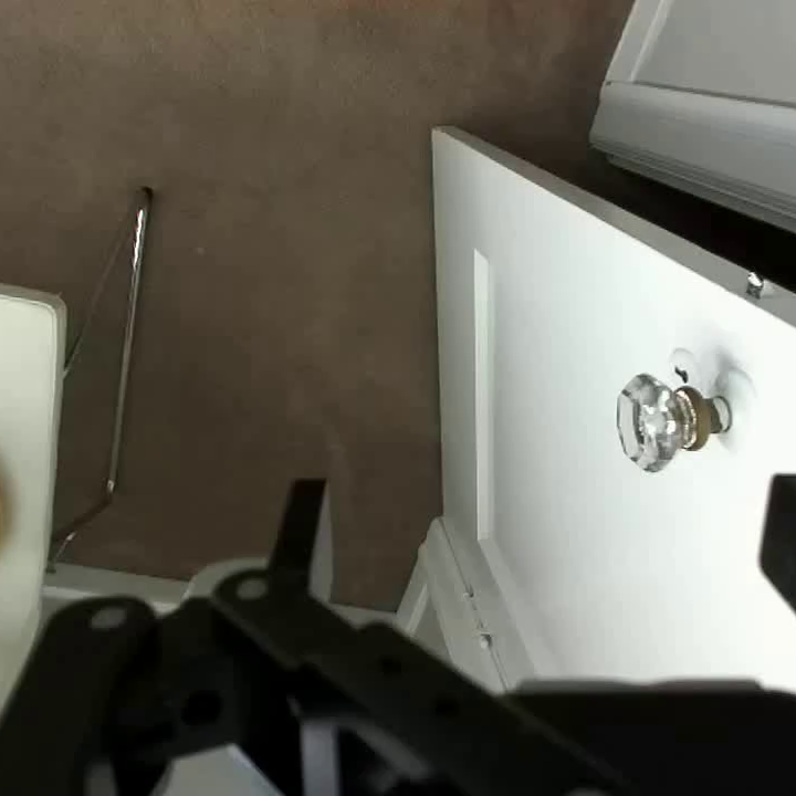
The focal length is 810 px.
Input: Determine the physical width of the knob. Answer in m. Round it.
Output: 0.05m.
Input: What depth would a depth sensor at the camera report for the knob? Answer in m. Round it.
Output: 0.44m.
